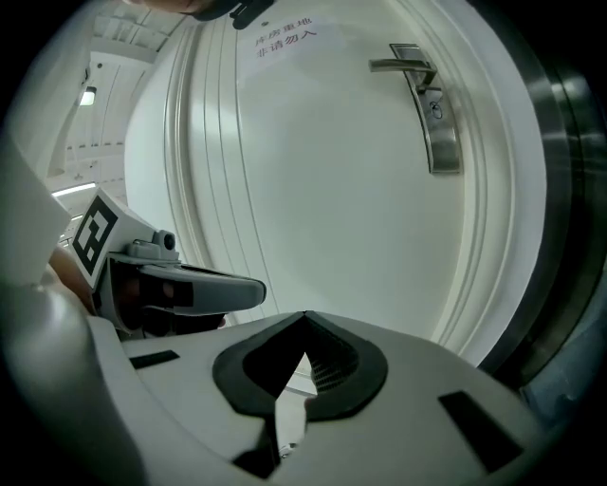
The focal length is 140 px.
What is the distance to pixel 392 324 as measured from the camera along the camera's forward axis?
0.34 metres

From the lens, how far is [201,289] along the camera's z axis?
3.56 inches

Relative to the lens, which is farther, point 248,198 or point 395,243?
point 248,198

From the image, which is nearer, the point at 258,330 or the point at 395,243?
the point at 258,330

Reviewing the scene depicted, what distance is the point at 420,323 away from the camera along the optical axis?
0.31 m

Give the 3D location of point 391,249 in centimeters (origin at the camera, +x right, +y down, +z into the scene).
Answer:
(18.9, 1.8, 29.0)

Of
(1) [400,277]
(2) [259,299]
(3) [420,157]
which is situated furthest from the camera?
(1) [400,277]

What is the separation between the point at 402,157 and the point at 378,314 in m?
0.39

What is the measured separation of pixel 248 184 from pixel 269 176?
0.241ft

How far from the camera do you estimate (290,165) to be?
0.32 meters

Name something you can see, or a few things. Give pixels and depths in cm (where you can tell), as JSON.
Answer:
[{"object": "paper notice", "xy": [284, 33]}, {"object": "white door", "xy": [341, 208], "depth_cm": 30.4}]

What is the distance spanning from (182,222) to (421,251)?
31.11 inches

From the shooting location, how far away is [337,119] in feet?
0.81

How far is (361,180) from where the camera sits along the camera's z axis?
0.894 feet

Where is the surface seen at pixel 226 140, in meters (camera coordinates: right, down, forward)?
(-0.242, -0.308, 0.351)

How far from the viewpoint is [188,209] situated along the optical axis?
459 millimetres

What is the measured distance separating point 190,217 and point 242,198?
0.28 meters

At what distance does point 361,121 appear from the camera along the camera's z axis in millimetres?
233
